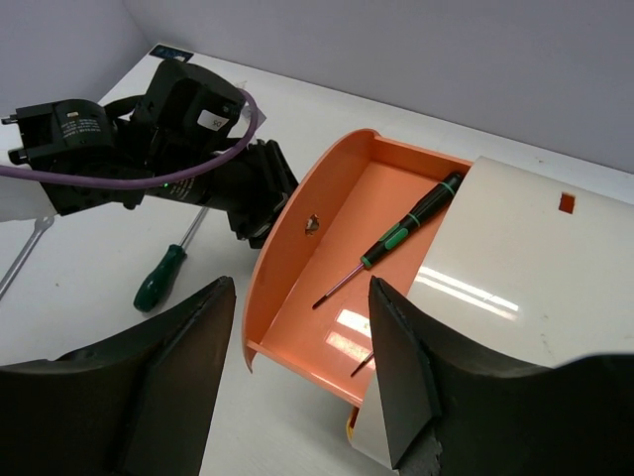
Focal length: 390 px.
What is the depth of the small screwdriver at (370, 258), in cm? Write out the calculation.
Actual size: about 14.1 cm
Edges: (320, 305), (462, 176)
Size in pixels = sqrt((462 - 320)^2 + (305 - 176)^2) = 192 px
Depth = focal length * actual size / size in pixels = 390 * 14.1 / 192 = 28.6 cm
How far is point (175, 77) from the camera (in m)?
0.292
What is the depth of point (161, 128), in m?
0.309
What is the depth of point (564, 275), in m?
0.186
